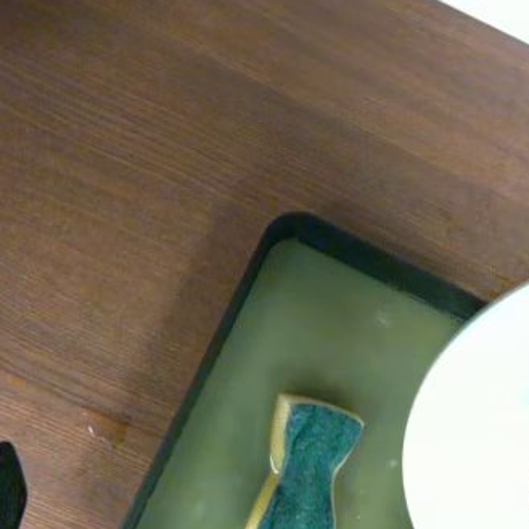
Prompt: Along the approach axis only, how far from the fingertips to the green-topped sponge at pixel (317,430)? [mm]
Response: About 182 mm.

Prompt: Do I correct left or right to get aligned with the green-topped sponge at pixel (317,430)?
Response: Hmm, right.

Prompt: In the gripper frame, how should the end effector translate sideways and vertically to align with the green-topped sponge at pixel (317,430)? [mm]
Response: You'd move 22 mm to the right and 153 mm down.

